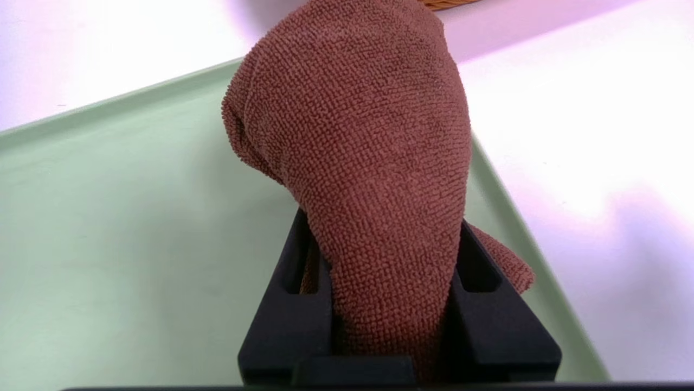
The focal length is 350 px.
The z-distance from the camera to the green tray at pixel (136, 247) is nineteen centimetres.
